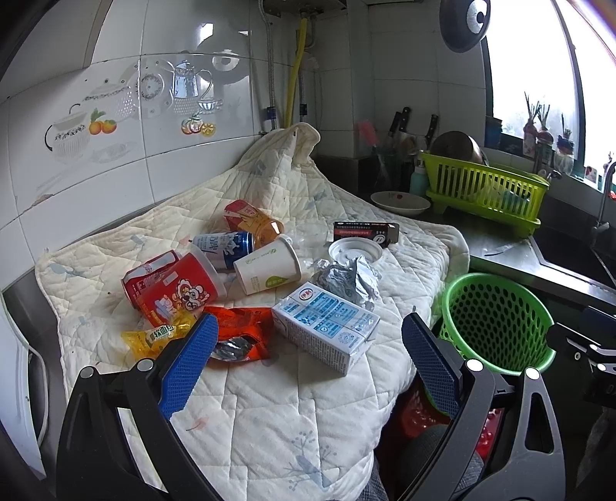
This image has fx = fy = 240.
(1) How wide do my fingers need to spread to hold the white paper cup near x=272, y=265? I need it in inches. No need to be exact. Just the number.
Solution: 2
(2) Is the quilted cream cloth farther from the camera than the red snack cup near x=191, y=284, or is it the other way around?
Solution: red snack cup
(3) I'm curious how long the white paper cup near x=272, y=265 is. I need it in inches. No need to be exact. Just the number.
Solution: 4
(4) Checking: how far is the yellow wrapper from my camera right now? I need it in inches. No need to be exact. Just the number.
Solution: 8
(5) In this picture, how far from the camera is the white paper cup near x=272, y=265? I need it in inches. No need to be exact. Just the number.
Solution: 13
